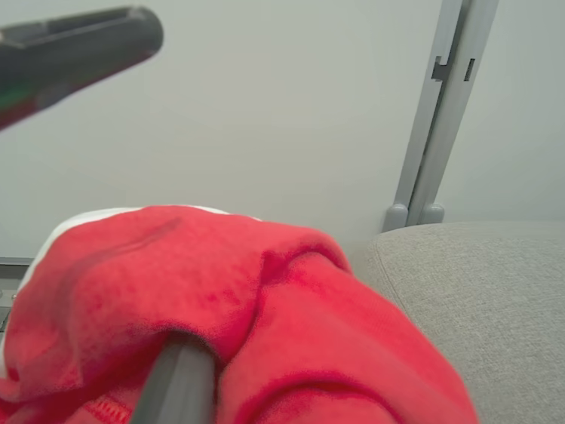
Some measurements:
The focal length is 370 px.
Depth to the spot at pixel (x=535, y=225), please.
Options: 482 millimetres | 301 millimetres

482 millimetres

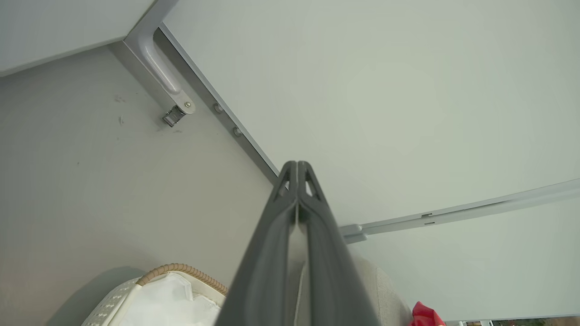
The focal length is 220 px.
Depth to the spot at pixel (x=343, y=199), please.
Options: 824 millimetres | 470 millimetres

824 millimetres

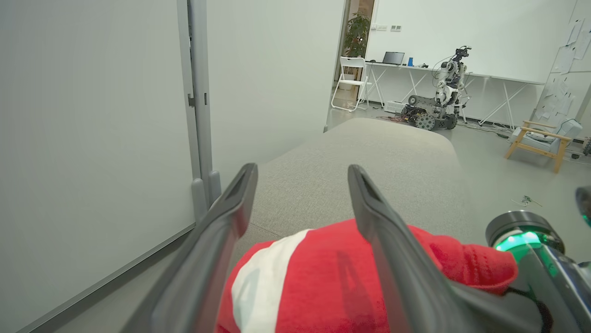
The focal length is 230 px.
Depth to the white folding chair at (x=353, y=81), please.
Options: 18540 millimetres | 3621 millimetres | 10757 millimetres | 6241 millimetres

3621 millimetres

